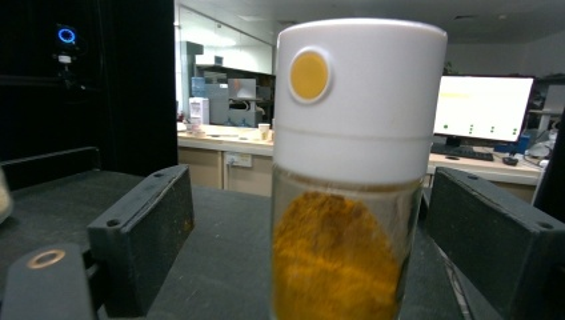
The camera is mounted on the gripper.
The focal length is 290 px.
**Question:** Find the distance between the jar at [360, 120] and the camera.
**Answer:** 0.08 m.

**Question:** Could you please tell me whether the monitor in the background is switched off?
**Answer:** No, it is lit.

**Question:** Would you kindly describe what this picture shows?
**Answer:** A clear container of orange-yellow powder with a white lid stands between two dark gripper jaws, with an office-like room behind it.

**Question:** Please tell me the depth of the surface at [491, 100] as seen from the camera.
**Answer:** About 1.45 m.

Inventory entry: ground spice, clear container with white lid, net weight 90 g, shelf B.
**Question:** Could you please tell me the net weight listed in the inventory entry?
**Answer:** 90 g

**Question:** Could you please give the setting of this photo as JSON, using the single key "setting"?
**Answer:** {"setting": "indoor office or lab"}

